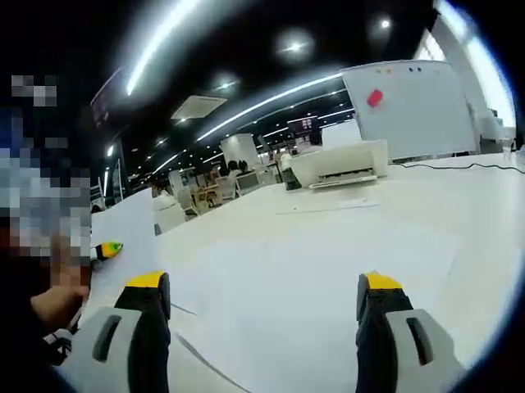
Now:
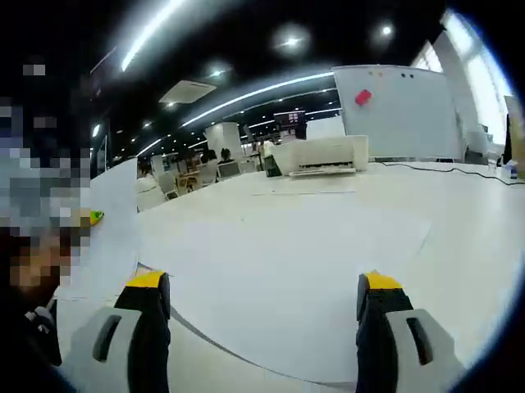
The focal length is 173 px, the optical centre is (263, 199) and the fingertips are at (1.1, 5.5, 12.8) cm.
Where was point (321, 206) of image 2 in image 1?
[345, 225]
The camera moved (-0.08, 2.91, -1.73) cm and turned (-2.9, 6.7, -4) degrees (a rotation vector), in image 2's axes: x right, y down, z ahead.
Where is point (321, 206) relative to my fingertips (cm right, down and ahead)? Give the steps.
Same point in image 1: (345, 225)
Lens distortion: too large to triangulate
Depth by eye ≈ 33.2 cm
Right of the camera ≈ 11.8 cm
Down from the camera ≈ 1.5 cm
From the fingertips = (right, down, depth) − fingertips = (11.8, 1.5, 33.2) − (1.1, 5.5, 12.8) = (10.7, -4.0, 20.4) cm
Is that point where the fingertips would close? no
